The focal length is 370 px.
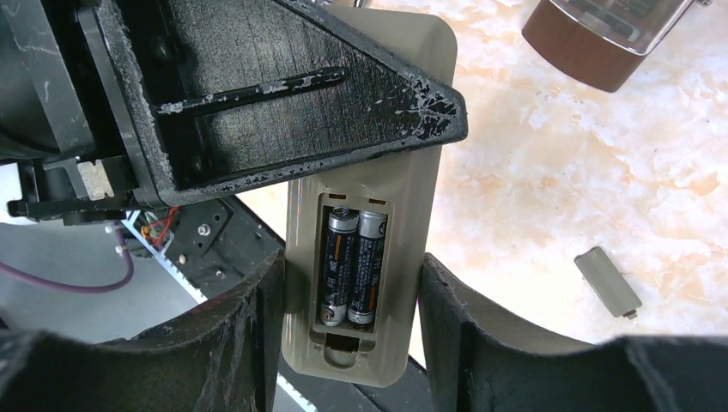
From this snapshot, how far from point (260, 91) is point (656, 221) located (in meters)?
0.34

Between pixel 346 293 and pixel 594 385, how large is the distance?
0.306 ft

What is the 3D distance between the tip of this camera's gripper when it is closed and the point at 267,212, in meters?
0.28

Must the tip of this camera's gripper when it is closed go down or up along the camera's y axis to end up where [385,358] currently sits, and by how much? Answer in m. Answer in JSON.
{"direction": "down", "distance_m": 0.033}

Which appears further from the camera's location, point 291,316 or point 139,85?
point 291,316

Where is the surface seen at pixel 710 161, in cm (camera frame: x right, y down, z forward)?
(27.0, -3.6, 28.6)

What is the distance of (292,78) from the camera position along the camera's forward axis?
0.10 meters

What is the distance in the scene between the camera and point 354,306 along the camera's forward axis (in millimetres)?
129

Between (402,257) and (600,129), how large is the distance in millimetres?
274

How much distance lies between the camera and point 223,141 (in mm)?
103

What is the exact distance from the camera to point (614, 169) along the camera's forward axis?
306mm

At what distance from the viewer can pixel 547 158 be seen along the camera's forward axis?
0.32m

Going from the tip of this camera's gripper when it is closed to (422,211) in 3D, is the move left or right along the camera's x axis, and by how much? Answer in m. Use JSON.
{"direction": "right", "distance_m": 0.023}

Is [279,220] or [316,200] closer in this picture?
[316,200]

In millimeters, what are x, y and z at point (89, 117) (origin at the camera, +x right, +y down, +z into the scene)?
(-68, -23, 91)

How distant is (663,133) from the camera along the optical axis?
0.29 meters

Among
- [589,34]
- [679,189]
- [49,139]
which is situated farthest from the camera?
[679,189]

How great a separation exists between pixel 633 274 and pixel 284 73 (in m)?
0.34

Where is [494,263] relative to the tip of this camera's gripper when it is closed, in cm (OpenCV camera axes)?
(12.3, 3.0, 19.0)

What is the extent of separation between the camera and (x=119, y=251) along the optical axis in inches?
17.95

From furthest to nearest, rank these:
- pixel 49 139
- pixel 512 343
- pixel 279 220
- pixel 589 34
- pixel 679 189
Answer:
1. pixel 279 220
2. pixel 679 189
3. pixel 589 34
4. pixel 49 139
5. pixel 512 343

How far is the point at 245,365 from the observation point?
8.6cm

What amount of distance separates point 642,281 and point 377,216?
300 millimetres

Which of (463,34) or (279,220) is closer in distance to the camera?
(463,34)

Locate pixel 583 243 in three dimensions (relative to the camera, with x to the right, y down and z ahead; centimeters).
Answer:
(18.8, 3.0, 31.6)

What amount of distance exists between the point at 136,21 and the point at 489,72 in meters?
0.30

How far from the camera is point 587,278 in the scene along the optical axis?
315mm
